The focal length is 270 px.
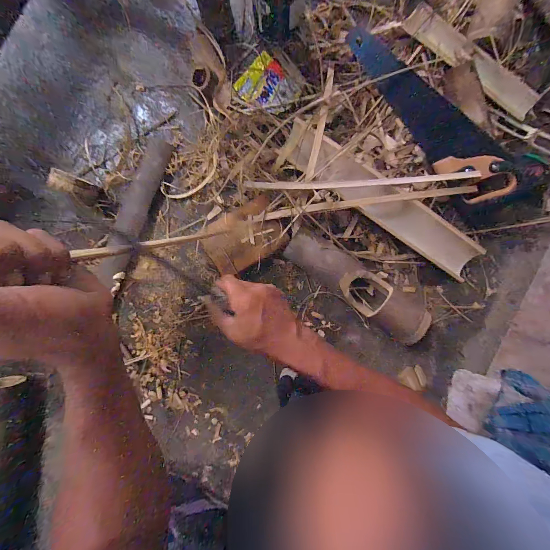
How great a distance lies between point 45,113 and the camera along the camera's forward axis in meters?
0.515

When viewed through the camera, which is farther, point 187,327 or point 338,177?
point 187,327

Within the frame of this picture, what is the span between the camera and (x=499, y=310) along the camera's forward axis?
0.547 m

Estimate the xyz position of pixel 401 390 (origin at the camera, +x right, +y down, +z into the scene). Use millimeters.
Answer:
(252, 228, 544)

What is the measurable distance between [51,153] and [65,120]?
0.244ft

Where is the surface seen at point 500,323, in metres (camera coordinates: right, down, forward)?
(0.449, 0.095, 0.538)

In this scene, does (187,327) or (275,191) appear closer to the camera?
(275,191)

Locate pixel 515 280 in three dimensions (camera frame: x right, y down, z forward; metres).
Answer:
(0.485, 0.011, 0.541)

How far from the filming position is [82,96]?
1.779 feet

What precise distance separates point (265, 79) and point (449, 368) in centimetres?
70.5

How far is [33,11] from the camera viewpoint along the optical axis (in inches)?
18.72

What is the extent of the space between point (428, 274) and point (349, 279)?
0.547 ft

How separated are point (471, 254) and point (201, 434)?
2.156 feet

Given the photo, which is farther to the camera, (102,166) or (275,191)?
(102,166)

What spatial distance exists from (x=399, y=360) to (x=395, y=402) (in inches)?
3.14

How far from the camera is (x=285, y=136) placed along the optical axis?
520 mm

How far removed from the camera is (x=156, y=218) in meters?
0.565

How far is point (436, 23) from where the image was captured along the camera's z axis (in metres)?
0.510

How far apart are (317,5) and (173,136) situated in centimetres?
41.8

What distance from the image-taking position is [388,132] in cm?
53.5

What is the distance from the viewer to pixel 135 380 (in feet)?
1.890
